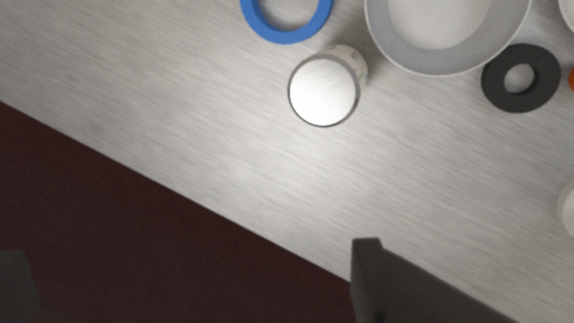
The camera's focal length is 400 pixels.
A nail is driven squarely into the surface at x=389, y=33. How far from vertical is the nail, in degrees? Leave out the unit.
53

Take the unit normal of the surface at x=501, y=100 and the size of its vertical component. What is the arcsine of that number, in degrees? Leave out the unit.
90

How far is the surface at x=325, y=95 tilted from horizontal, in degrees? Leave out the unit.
0

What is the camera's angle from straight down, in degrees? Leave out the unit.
25

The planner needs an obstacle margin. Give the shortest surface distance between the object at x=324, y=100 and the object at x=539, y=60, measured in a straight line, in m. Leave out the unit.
0.12

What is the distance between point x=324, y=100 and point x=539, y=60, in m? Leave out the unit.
0.22

